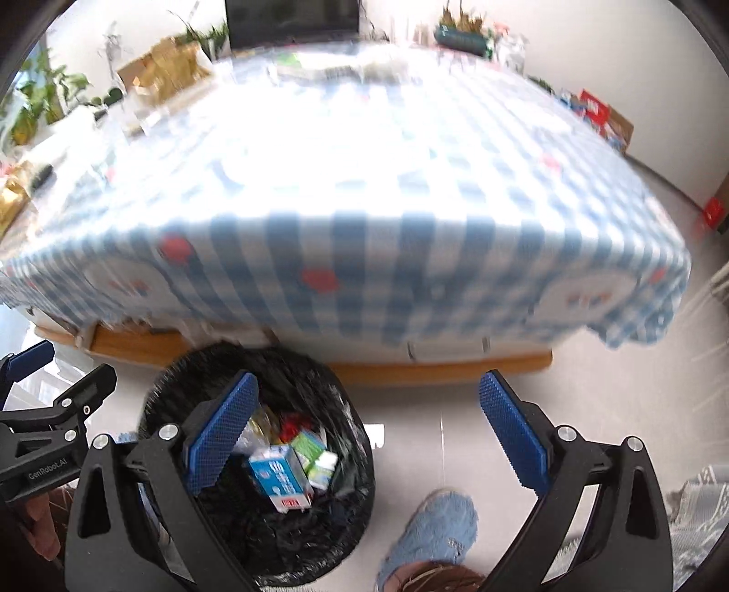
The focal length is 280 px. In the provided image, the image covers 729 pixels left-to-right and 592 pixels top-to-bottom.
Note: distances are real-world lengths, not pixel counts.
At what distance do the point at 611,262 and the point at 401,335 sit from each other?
15.9cm

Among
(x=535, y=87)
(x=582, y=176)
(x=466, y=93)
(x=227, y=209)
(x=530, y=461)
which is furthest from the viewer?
(x=535, y=87)

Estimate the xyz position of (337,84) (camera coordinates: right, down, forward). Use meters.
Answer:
(-0.034, -0.210, 0.219)

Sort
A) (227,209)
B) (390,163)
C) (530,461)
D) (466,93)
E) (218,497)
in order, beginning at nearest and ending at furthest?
(530,461) < (227,209) < (390,163) < (466,93) < (218,497)

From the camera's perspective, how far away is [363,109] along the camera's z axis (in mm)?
180

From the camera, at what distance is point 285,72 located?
235 mm

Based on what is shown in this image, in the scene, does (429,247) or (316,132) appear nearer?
(429,247)

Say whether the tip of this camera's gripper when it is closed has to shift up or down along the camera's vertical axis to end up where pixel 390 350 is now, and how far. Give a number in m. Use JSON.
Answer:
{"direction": "down", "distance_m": 0.029}

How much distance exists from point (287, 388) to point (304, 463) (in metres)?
0.170

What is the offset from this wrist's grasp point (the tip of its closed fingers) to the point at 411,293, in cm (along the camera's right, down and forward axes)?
(2.1, -3.9, 2.5)

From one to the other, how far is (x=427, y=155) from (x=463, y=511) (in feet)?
1.696

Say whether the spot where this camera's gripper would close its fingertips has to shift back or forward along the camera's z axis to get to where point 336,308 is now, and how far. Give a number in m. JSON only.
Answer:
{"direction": "forward", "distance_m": 0.041}

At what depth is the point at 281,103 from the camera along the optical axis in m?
0.191

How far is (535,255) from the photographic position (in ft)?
0.417

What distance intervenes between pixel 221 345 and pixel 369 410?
0.321m

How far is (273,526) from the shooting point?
278 millimetres

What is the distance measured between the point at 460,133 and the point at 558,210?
0.088 meters

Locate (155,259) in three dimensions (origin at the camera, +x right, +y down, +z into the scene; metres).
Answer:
(-0.123, -0.021, 0.124)

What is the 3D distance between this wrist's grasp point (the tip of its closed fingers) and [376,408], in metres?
0.419

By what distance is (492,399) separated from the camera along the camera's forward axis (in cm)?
9.7

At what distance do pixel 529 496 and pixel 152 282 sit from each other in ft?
2.253

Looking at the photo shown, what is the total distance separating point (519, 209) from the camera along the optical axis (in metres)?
0.125

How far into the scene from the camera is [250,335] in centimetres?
27.5

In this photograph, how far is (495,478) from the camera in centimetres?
43.2

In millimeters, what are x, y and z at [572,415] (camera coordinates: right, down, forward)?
(467, 277, 489)

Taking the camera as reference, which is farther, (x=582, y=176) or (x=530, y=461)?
(x=582, y=176)

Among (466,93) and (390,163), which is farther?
(466,93)
